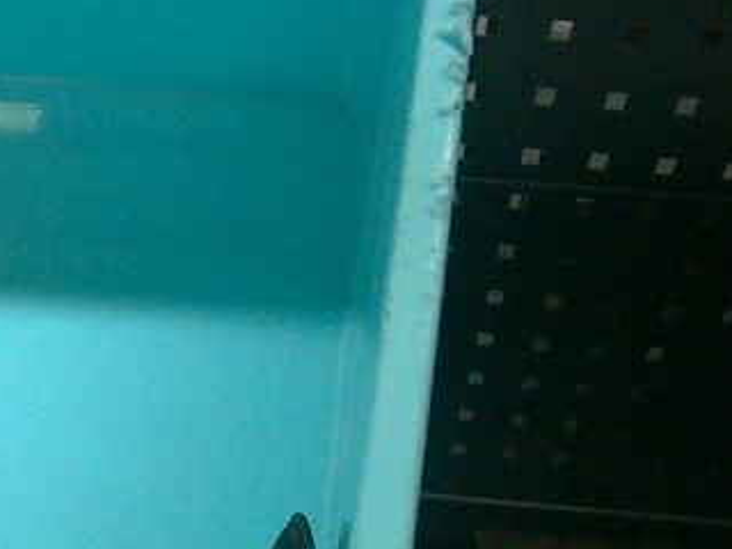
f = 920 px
Question: Is point <545, 307> in excess of 300 millimetres from the lens?
(1) No (2) Yes
Answer: (2)

Question: What's the camera's distance to point <689, 223>?
(1) 123 millimetres (2) 594 millimetres (3) 1304 millimetres (4) 271 millimetres
Answer: (2)

Question: Tell me how far it is between point <545, 307> and point <701, 282>.
(1) 211 millimetres (2) 102 millimetres
Answer: (2)

Question: Depth estimate for point <701, 282>, please.
(1) 628 millimetres (2) 2290 millimetres (3) 1199 millimetres
Answer: (1)

Question: how far apart point <275, 454> and point <657, 323>
(1) 535 millimetres (2) 266 millimetres
Answer: (1)

Question: What distance is point <126, 344> from the camera at?
(1) 659 millimetres (2) 82 millimetres (3) 165 millimetres (4) 329 millimetres
Answer: (3)

Question: Is point <657, 323> more remote from the camera than point <275, 454>?
(1) Yes (2) No
Answer: (1)

